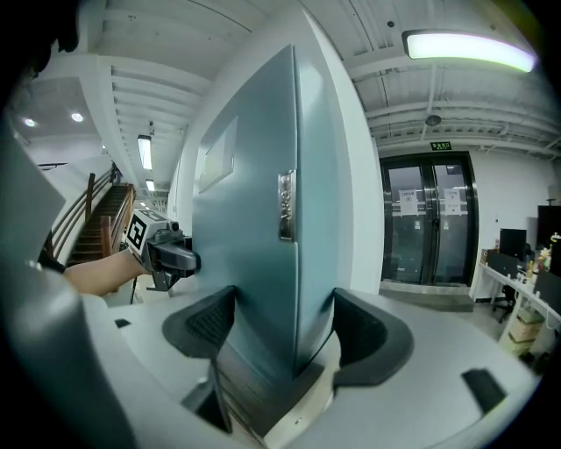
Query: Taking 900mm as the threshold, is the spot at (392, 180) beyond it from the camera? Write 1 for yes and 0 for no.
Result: 1
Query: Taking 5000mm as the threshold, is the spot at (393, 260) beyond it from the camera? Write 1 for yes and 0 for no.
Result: 0
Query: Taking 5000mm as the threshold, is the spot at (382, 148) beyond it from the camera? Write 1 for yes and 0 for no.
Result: 0
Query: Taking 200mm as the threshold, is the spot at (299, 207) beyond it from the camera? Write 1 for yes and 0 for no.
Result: 0
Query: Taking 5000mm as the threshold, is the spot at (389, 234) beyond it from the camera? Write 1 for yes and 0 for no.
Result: 0
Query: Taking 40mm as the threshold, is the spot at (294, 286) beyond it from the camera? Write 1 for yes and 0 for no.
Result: 1
